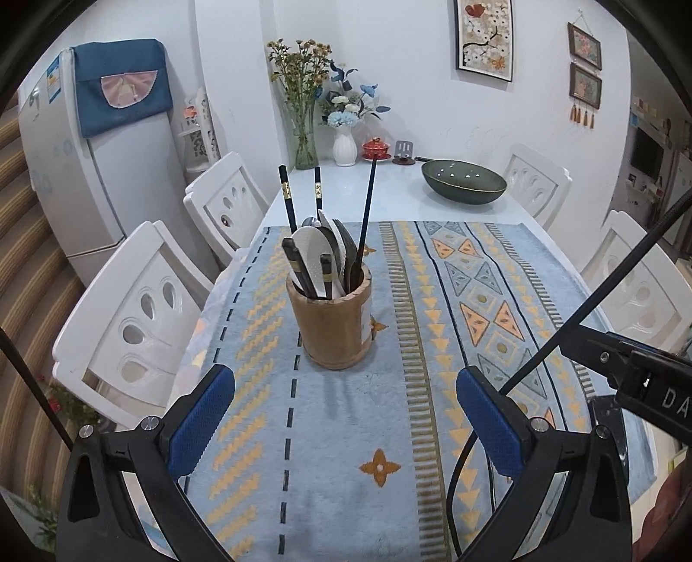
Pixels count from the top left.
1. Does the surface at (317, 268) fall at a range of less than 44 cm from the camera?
Yep
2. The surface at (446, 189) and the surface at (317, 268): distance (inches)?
Around 21.0 in
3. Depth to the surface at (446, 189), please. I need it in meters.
Around 0.643 m
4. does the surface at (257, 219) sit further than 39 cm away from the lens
Yep
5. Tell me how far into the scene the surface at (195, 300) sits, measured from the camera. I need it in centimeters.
Around 53.1 cm
